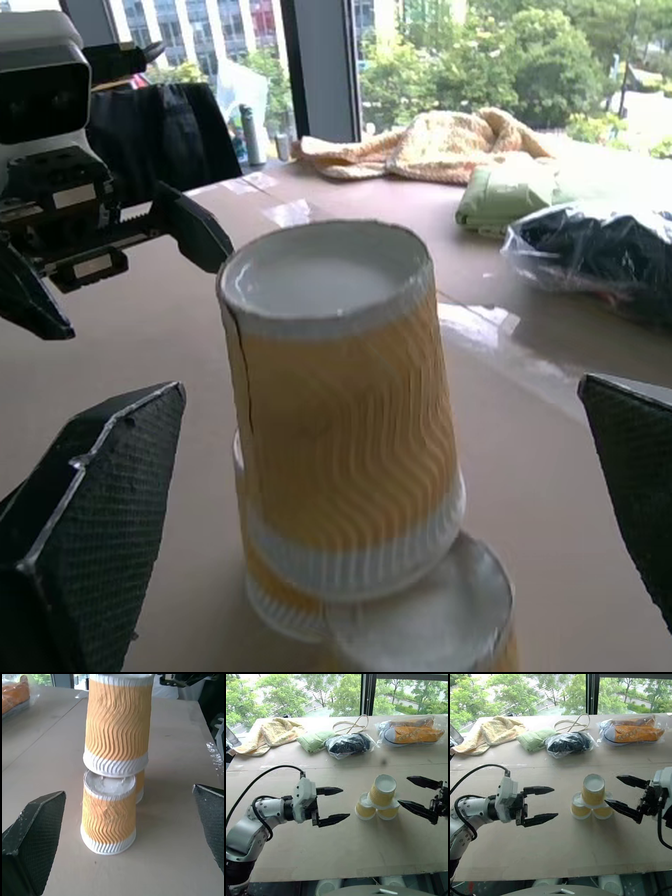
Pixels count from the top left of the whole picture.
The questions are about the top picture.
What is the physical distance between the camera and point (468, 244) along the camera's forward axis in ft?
1.669

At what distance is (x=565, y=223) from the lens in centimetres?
39.4

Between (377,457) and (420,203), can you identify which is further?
(420,203)

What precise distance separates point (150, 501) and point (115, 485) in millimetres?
12

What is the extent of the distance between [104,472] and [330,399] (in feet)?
0.233

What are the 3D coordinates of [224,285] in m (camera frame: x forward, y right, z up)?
(0.147, -0.029, 0.013)

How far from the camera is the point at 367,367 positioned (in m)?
0.134

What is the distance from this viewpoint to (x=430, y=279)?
14.5 centimetres

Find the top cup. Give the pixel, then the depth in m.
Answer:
(338, 406), 0.136 m

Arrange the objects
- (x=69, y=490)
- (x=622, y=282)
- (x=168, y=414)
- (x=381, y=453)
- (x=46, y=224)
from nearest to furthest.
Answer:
(x=69, y=490), (x=168, y=414), (x=381, y=453), (x=46, y=224), (x=622, y=282)

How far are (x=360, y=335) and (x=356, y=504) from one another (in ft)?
0.158

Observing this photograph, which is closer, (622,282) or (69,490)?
(69,490)

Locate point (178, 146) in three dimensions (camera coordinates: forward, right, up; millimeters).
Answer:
(1057, -300, 360)

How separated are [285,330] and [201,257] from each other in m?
0.142

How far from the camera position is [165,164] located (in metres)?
1.095

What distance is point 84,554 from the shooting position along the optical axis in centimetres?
6.4

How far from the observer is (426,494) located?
15.5cm

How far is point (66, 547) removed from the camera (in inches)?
2.40
